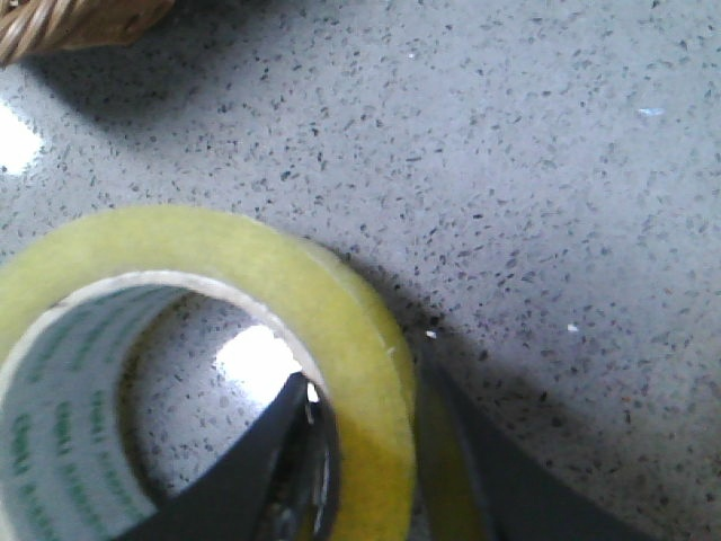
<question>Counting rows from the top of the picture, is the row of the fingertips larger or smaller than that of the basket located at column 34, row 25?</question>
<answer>Larger.</answer>
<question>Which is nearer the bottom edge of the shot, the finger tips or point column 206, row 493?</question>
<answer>Point column 206, row 493.</answer>
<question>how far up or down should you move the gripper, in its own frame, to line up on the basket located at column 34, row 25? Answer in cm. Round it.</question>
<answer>8cm up.</answer>
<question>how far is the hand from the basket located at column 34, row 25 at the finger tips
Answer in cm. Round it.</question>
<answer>12cm.</answer>
